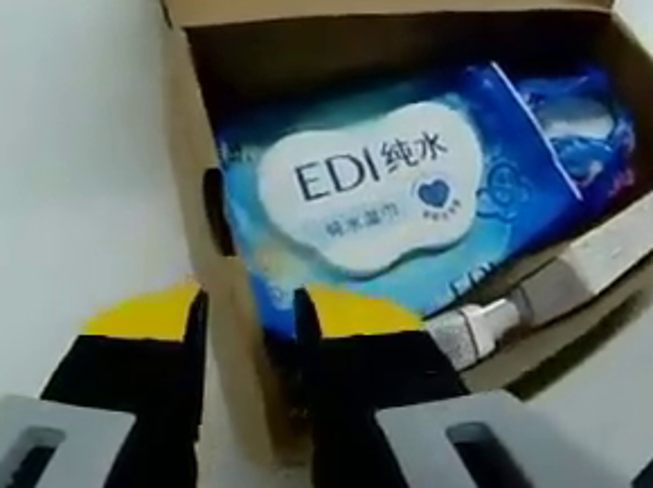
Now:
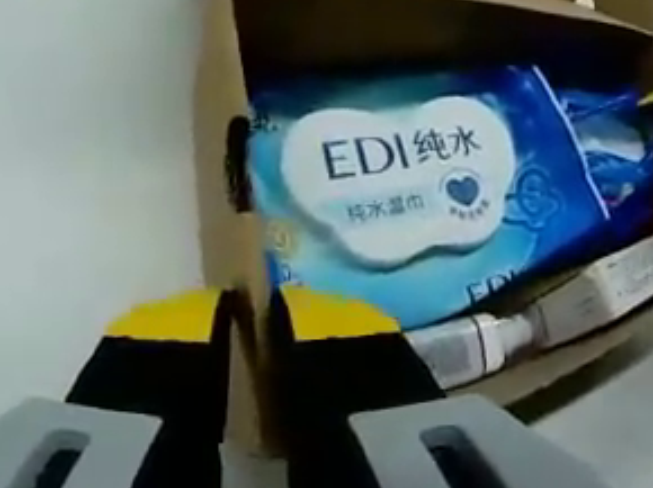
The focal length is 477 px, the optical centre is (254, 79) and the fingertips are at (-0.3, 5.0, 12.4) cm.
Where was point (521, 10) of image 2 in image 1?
[474, 12]
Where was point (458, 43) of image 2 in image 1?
[415, 52]
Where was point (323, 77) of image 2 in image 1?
[287, 101]
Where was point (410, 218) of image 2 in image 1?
[386, 226]
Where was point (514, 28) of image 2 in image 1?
[469, 28]
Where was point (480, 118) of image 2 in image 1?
[444, 120]
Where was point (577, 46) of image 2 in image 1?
[533, 35]
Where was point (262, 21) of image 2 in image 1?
[221, 57]
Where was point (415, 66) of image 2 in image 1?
[376, 79]
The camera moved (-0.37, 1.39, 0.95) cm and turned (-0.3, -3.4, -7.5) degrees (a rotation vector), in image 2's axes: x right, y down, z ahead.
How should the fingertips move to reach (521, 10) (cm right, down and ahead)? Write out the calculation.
In image 1: (474, 12)
Lens distortion: too large to triangulate
Depth by eye ≈ 20.3 cm
Right of the camera ≈ 12.9 cm
Down from the camera ≈ -3.3 cm
From the fingertips = (right, down, depth) − fingertips = (12.9, -3.3, 20.3) − (-0.3, 5.0, 12.4) = (13.2, -8.3, 7.9) cm
Between the fingers? no
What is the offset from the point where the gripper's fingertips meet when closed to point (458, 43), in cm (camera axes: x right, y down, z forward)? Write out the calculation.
In image 1: (415, 52)
Lens distortion: too large to triangulate
Depth by eye ≈ 21.4 cm
Right of the camera ≈ 9.8 cm
Down from the camera ≈ -1.7 cm
From the fingertips = (right, down, depth) − fingertips = (9.8, -1.7, 21.4) − (-0.3, 5.0, 12.4) = (10.1, -6.7, 9.0) cm
Between the fingers? no
